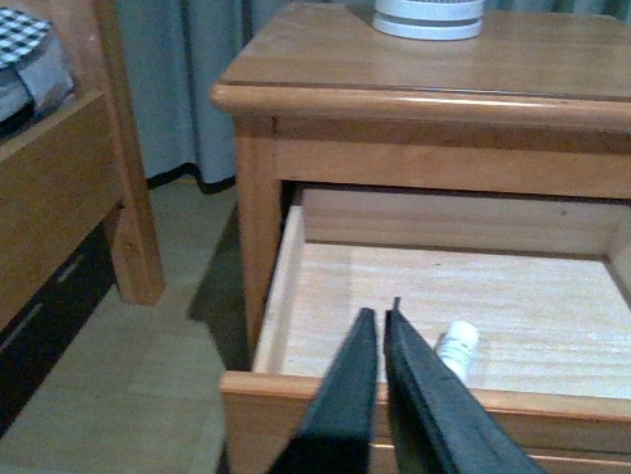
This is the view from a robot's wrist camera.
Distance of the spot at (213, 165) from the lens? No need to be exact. about 118cm
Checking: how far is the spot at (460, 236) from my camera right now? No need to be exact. about 53cm
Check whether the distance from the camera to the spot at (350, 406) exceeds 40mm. yes
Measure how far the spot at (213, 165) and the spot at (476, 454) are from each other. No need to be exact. about 116cm
